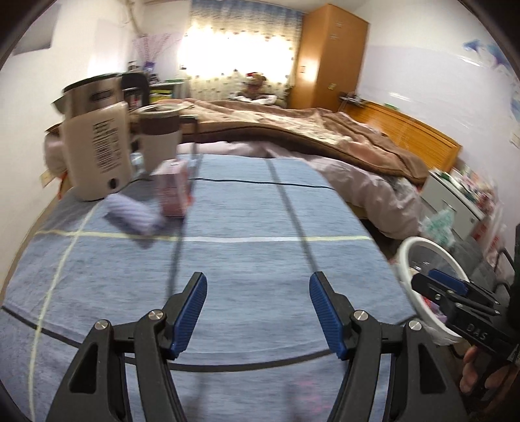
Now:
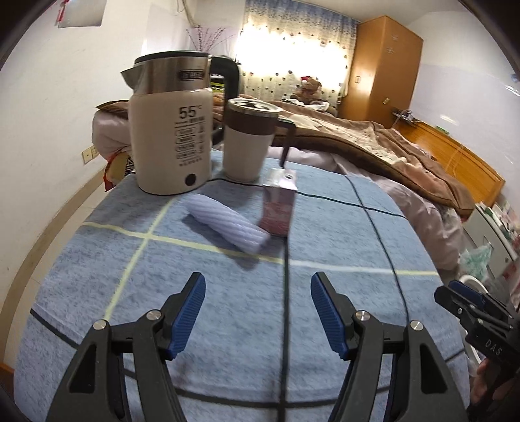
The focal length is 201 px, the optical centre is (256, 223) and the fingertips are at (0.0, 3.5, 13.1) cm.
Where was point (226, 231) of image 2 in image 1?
[129, 219]
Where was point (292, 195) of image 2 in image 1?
[174, 179]
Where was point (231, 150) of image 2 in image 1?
[146, 153]
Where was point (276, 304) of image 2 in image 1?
[164, 274]
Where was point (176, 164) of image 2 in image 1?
[99, 172]
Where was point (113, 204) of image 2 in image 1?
[57, 214]
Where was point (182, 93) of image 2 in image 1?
[96, 112]
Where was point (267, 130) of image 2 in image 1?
[172, 128]
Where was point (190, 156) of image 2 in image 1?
[109, 163]
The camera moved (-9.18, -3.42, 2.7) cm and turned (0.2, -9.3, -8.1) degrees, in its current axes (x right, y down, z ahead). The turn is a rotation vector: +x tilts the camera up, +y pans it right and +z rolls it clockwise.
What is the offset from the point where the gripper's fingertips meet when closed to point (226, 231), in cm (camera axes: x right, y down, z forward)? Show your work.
In image 1: (129, 219)
Lens distortion: too large to triangulate
Depth by eye ≈ 21.9 cm
Right of the camera = (x − centre x) × depth ÷ focal length = (226 − 256) × 21.9 ÷ 201 = -3.3 cm
Down from the camera = (y − centre y) × depth ÷ focal length = (231 − 223) × 21.9 ÷ 201 = 0.9 cm
Offset = (right, down, depth) − fingertips = (-3.3, 0.9, 21.9) − (0.0, 3.5, 13.1) = (-3.3, -2.6, 8.8) cm
Between the fingers? no
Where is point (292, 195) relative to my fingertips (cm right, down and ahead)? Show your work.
In image 1: (174, 179)
Lens distortion: too large to triangulate
Depth by eye ≈ 21.1 cm
Right of the camera = (x − centre x) × depth ÷ focal length = (292 − 256) × 21.1 ÷ 201 = 3.8 cm
Down from the camera = (y − centre y) × depth ÷ focal length = (195 − 223) × 21.1 ÷ 201 = -2.9 cm
Offset = (right, down, depth) − fingertips = (3.8, -2.9, 21.1) − (0.0, 3.5, 13.1) = (3.8, -6.4, 8.0) cm
Between the fingers? no
